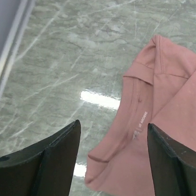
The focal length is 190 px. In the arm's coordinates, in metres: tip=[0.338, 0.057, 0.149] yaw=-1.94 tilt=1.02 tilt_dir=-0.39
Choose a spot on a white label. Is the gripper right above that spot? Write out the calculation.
White label: pixel (140, 121)
Going straight down, the gripper lands at: (114, 128)
Offset right in the image ≈ 0.040 m
Offset up in the image ≈ 0.012 m
Image right, in the arm's axes = (cos(yaw), sin(yaw)) = (cos(-1.94), sin(-1.94)) = (-0.361, -0.933)
Image up, in the arm's axes = (-sin(yaw), cos(yaw)) = (0.933, -0.361)
Move = offset right * image right + offset up * image up = 0.040 * (-0.361, -0.933) + 0.012 * (0.933, -0.361) = (-0.003, -0.042) m
Goal = tip + move = (0.338, 0.057) + (-0.003, -0.042) = (0.335, 0.015) m
Distance to move = sqrt((-0.003)^2 + (-0.042)^2) = 0.042 m
Lined up (within 0.02 m)? 0.042 >= 0.02, so no
